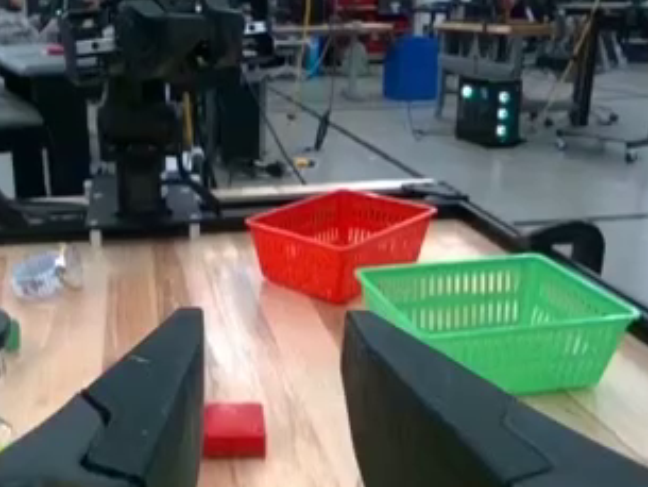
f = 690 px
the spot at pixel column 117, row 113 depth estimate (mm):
681
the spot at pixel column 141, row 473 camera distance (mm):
59
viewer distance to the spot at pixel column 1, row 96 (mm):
1250
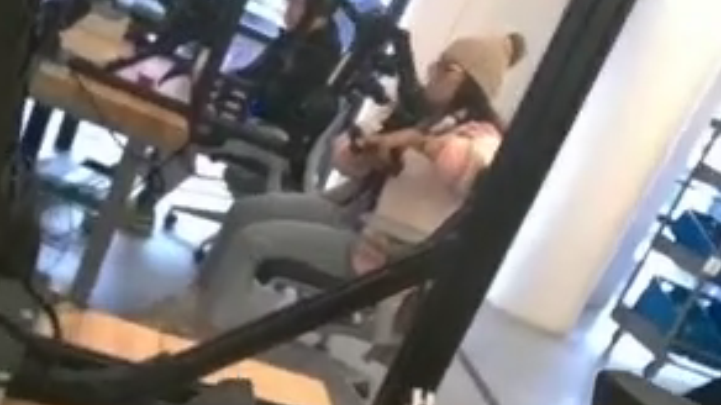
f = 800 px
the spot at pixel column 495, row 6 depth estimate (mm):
3835
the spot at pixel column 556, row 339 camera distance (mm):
4631
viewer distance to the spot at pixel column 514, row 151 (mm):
624
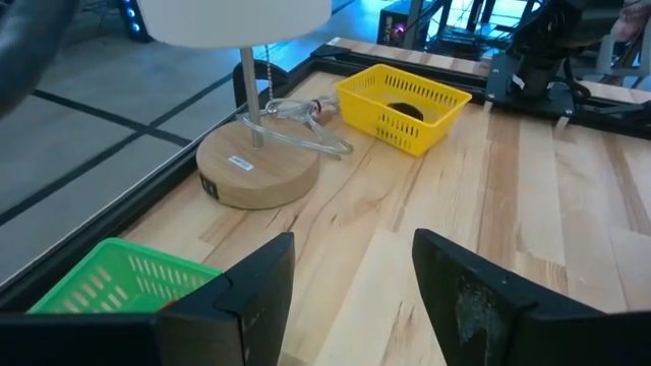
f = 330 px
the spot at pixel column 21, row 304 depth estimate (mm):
260
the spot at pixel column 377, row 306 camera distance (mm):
273
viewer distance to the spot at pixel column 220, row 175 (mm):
346
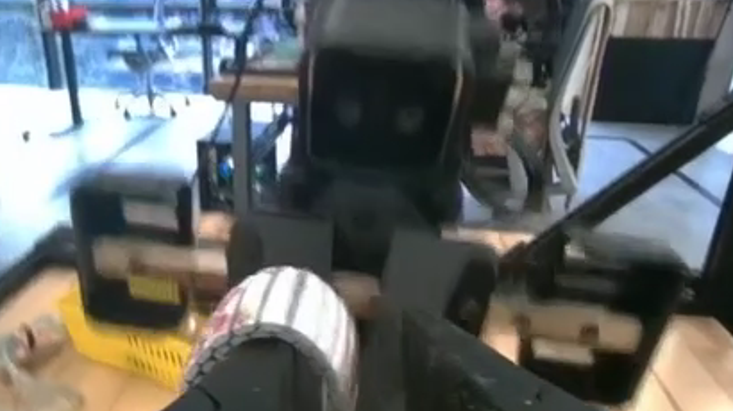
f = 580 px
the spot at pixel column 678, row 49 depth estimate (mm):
4570
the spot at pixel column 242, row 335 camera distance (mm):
89
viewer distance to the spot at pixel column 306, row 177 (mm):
189
